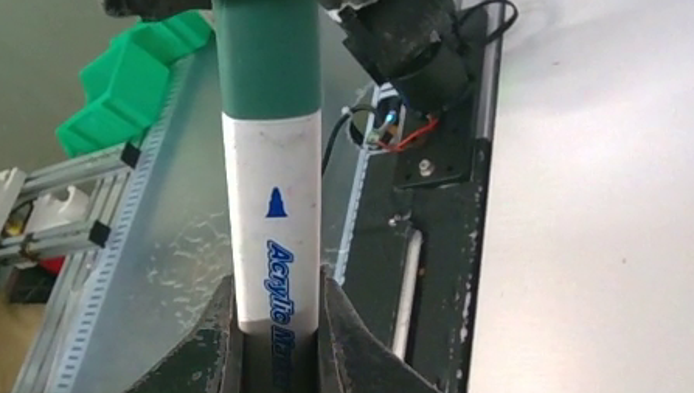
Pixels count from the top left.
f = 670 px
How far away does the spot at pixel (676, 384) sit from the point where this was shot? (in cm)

Estimated at 40.4 centimeters.

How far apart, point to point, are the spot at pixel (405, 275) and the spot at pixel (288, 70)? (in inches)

They're about 18.3 inches apart.

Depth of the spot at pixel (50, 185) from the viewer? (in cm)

It's 97.6 centimeters away.

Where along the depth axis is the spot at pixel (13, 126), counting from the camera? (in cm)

I'd say 190.9 centimeters.

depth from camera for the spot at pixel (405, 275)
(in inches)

Close to 21.6 inches.

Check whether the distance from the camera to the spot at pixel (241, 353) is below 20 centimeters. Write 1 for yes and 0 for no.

1

